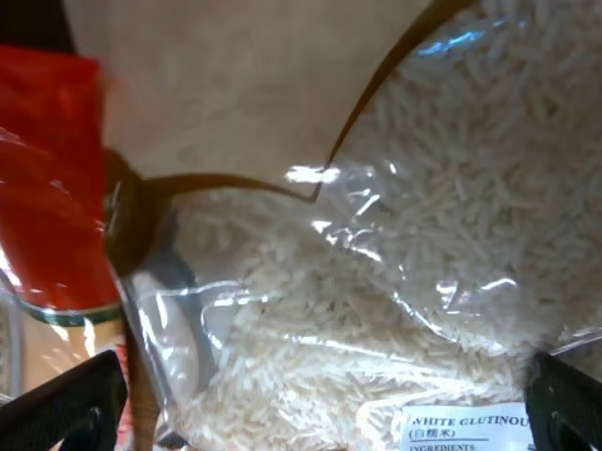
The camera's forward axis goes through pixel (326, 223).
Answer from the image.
Give the coordinates of the white label relative to where the fingertips meet when the gripper is closed, in inches, camera axes x right, y down, z forward.
Answer:
[1.6, 0.6, 0.2]
